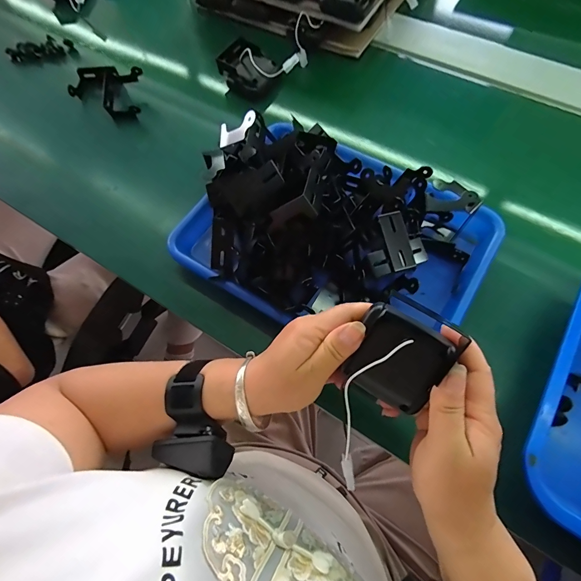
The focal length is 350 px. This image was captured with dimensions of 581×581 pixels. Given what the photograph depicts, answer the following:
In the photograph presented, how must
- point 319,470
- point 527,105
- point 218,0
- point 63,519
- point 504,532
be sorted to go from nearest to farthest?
point 63,519, point 504,532, point 319,470, point 218,0, point 527,105

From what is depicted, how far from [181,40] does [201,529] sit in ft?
4.165

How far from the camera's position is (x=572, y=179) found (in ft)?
2.836

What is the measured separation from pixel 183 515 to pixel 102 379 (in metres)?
0.153

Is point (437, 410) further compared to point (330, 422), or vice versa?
point (330, 422)

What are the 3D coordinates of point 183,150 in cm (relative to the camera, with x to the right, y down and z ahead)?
(-21.9, -28.7, 72.2)

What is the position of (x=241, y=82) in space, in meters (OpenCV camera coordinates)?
(-0.075, -0.320, 0.545)

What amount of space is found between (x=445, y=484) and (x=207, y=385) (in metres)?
0.189

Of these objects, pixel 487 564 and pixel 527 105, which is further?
pixel 527 105

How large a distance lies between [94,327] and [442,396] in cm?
58.7

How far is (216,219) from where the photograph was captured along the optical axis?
401mm

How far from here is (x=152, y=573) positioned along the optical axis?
190 millimetres

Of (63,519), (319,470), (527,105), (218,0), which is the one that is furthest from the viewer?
(527,105)

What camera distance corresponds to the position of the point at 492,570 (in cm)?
21.1

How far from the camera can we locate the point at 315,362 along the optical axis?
0.815 feet

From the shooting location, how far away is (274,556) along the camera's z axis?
0.241 m

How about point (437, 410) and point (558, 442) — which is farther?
point (558, 442)

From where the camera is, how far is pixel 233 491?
10.71 inches

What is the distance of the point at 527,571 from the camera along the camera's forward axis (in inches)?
8.39

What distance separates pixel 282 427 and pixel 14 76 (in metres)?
0.795

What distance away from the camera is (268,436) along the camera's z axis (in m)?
0.535

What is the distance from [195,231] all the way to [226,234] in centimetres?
4.4

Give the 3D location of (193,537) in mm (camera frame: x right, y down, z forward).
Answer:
(-62, 158, 218)
